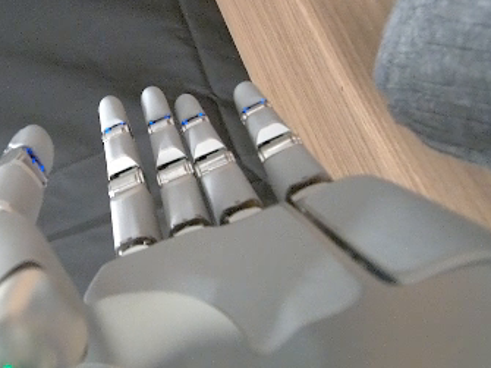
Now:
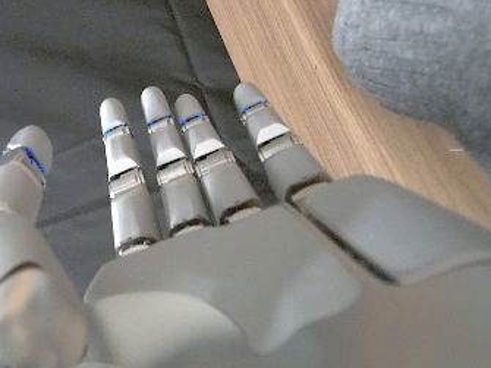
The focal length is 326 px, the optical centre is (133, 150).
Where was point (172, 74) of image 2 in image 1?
[186, 85]
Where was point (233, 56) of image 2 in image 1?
[250, 69]
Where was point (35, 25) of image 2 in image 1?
[48, 36]
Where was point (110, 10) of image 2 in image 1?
[123, 21]
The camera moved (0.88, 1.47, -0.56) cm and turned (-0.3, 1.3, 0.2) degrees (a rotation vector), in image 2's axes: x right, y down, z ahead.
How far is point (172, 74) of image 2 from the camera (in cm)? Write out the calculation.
Same point in image 1: (186, 85)
Lens distortion: small, but non-square pixels can throw off triangulation
Depth by eye ≈ 47.0 cm
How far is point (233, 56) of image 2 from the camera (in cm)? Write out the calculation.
Same point in image 1: (250, 69)
Lens distortion: small, but non-square pixels can throw off triangulation
Depth by eye ≈ 43.5 cm
